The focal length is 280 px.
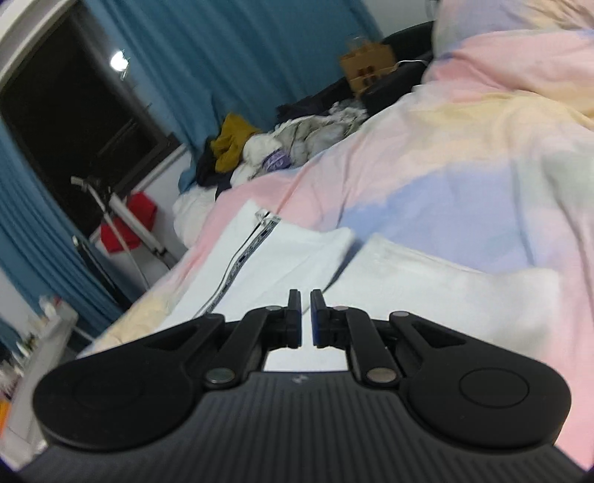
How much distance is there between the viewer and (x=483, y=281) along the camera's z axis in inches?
8.75

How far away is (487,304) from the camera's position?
0.671ft

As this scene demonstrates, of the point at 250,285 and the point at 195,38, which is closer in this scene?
the point at 250,285

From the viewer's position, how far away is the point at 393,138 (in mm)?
479

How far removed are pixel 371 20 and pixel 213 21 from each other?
1.018 m

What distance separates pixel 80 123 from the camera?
49.62 inches

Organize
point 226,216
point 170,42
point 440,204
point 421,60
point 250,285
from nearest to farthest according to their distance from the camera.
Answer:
point 440,204 < point 250,285 < point 226,216 < point 421,60 < point 170,42

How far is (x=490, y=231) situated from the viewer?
10.32 inches

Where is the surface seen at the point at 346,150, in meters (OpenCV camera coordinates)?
(0.085, -0.163, 0.524)

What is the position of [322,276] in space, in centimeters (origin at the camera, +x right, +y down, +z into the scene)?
(2.4, 5.3, 34.0)

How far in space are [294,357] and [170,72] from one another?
5.020 ft

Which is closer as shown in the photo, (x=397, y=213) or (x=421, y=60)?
(x=397, y=213)

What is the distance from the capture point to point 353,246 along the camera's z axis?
366mm

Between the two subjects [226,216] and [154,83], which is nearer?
[226,216]

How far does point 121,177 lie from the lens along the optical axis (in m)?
1.502

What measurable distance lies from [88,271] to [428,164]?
195.0 cm

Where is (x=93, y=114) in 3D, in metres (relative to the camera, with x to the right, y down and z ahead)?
(-1.345, -0.765, 1.282)

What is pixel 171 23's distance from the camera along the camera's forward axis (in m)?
1.096

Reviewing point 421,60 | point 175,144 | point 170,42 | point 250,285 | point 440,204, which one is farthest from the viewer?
point 175,144

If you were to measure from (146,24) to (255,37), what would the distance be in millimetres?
652

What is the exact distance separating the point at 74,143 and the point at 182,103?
0.872m

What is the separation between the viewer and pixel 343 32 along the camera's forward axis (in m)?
1.424

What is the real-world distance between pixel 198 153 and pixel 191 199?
26.9 centimetres
